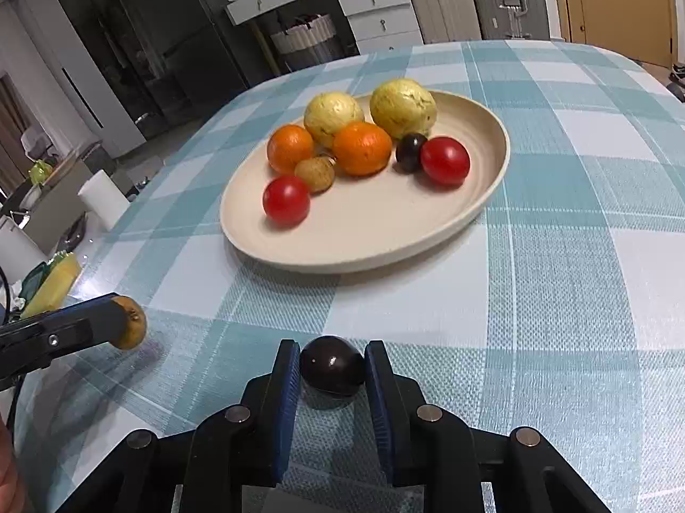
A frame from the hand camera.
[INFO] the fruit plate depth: 18.7 cm
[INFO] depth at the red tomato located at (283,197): 19.5 cm
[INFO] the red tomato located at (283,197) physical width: 3.0 cm
